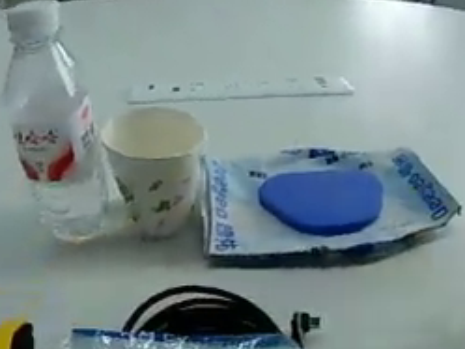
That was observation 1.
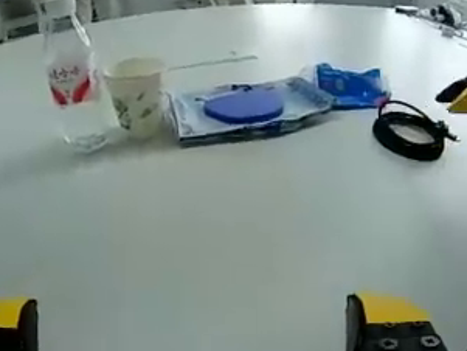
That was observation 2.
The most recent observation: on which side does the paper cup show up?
left
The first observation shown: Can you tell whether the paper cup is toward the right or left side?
left
